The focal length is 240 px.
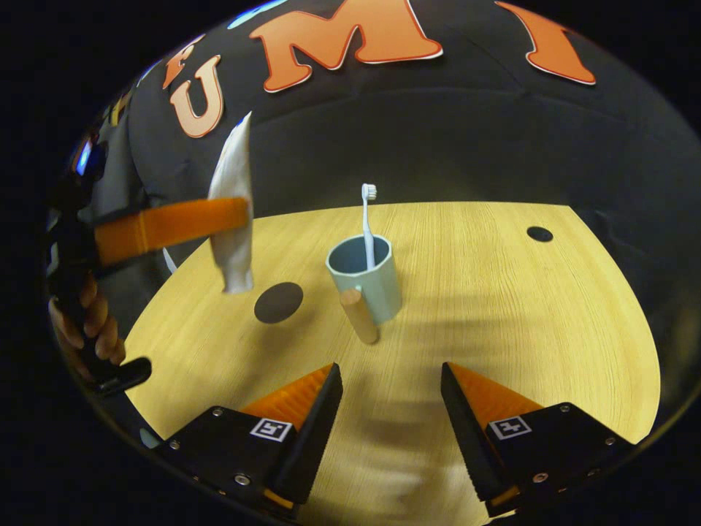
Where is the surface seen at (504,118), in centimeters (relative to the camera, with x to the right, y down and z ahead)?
(25.6, -29.9, 26.9)

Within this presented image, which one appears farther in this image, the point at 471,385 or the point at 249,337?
the point at 249,337

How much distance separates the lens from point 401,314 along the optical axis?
0.29 meters

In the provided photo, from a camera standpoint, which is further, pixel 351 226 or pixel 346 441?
pixel 351 226

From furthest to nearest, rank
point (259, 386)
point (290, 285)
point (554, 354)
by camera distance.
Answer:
point (290, 285)
point (259, 386)
point (554, 354)

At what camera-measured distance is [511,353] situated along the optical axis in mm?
195

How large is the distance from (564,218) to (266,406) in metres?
0.56

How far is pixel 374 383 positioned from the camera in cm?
22.4

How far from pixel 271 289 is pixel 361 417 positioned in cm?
29.4

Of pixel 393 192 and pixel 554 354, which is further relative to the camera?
pixel 393 192

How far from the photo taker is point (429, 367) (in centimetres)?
22.0

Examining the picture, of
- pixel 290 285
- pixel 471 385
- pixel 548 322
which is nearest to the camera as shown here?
pixel 471 385

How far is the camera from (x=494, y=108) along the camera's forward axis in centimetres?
26.2

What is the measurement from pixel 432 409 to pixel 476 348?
0.09 m

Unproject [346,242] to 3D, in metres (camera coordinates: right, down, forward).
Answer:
(-0.005, -0.028, 0.273)

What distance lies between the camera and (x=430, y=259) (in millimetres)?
350

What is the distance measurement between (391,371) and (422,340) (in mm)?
55

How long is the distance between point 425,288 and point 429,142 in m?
0.31

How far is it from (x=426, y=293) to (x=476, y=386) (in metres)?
0.21

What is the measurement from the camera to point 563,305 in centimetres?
20.6

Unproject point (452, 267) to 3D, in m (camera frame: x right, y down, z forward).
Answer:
(0.152, 0.006, 0.325)

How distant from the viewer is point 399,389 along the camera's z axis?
0.21 m

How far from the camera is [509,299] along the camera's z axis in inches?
9.79
